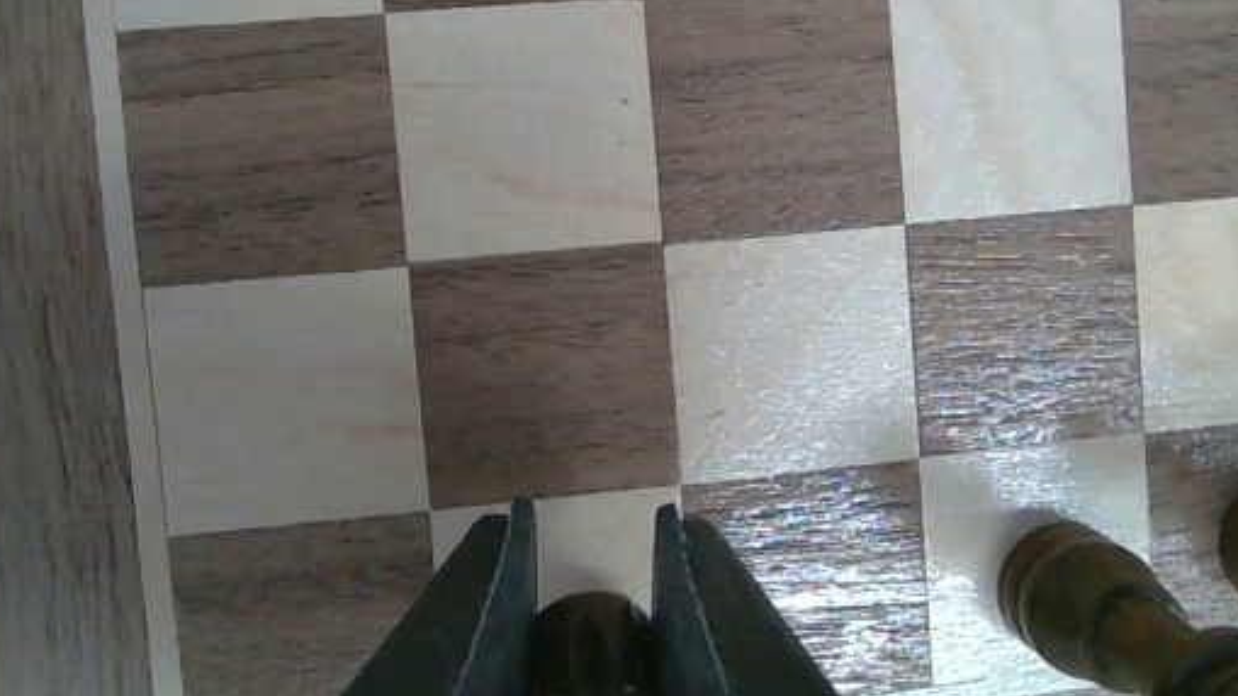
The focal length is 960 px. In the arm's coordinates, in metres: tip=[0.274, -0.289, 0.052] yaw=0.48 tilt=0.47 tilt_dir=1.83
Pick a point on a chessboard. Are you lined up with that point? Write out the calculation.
Chessboard: pixel (835, 152)
Spot straight below the gripper: (598, 567)
Error right in the picture ≈ 0.031 m
Error up in the picture ≈ 0.044 m
Picture right, in the arm's axes = (cos(yaw), sin(yaw)) = (cos(0.48), sin(0.48)) = (0.887, 0.462)
Picture up, in the arm's axes = (-sin(yaw), cos(yaw)) = (-0.462, 0.887)
Move = error right × picture right + error up × picture up = 0.031 × (0.887, 0.462) + 0.044 × (-0.462, 0.887) = (0.007, 0.053) m
Target = tip + move = (0.274, -0.289) + (0.007, 0.053) = (0.281, -0.236) m
Length of the move = √(0.007² + 0.053²) = 0.053 m
Lined up (within 0.02 m)? 0.053 ≥ 0.02, so no
